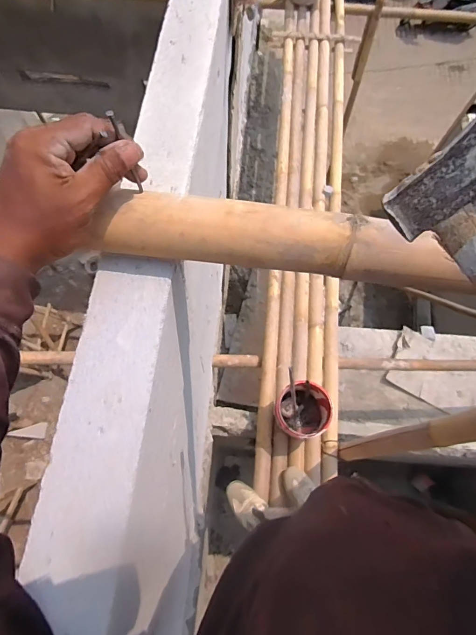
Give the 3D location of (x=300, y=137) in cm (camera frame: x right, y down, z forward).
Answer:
(30.3, -87.4, 181.0)

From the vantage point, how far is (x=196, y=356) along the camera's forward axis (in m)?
1.52

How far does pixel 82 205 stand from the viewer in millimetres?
282

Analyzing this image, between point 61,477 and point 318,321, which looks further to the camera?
point 318,321

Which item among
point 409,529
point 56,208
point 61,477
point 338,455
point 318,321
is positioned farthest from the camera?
point 318,321

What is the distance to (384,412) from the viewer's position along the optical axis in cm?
202.1

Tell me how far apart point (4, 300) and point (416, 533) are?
386mm

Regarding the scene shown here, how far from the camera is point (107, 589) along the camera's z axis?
27.6 cm

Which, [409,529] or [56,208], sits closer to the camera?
[56,208]

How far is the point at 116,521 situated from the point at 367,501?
25.2cm

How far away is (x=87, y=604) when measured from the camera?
272mm

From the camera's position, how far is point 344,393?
2.08 metres

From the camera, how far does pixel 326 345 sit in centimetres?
151.4

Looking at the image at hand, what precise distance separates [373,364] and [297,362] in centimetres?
35.8

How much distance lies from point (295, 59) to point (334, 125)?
465 millimetres

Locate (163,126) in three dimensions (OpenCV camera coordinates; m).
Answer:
(-0.088, -0.223, 0.434)

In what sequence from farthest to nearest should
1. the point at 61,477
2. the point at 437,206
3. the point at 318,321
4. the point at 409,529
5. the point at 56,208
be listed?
1. the point at 318,321
2. the point at 409,529
3. the point at 61,477
4. the point at 56,208
5. the point at 437,206

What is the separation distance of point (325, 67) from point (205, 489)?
210.8cm

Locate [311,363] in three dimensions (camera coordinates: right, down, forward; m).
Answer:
(0.293, 0.186, 1.490)

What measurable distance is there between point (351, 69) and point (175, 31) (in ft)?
7.88

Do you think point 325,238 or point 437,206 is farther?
point 325,238

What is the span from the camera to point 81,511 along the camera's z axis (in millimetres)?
295

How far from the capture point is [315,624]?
0.764 ft
